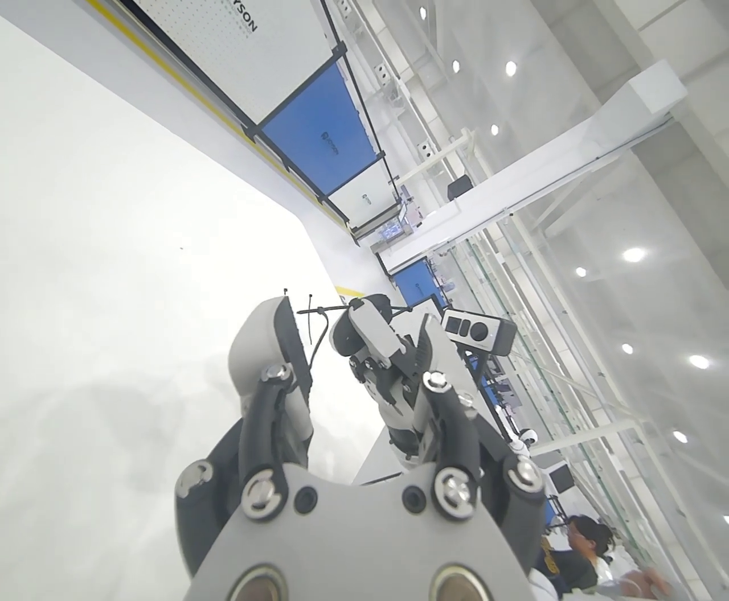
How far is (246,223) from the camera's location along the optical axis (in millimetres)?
448

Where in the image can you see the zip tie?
(320,311)

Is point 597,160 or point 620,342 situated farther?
point 620,342

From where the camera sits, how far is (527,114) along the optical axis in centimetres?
311.8

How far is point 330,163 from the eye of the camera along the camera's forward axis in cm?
257.7

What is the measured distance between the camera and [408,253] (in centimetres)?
389.0

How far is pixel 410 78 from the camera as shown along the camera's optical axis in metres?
4.455

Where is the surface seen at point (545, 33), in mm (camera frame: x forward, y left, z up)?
(2417, -1841, 2825)

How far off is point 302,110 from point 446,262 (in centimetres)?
374.7

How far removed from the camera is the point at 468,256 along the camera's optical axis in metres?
4.917

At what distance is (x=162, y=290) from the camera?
0.254 metres

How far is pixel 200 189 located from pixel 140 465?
358mm

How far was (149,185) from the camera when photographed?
293 mm

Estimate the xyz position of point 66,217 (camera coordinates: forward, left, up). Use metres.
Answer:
(0.201, 0.238, 0.082)

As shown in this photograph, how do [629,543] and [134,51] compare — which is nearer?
[134,51]

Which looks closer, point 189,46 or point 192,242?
point 192,242

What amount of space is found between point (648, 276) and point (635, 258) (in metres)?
0.227

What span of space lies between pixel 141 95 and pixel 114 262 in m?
1.545
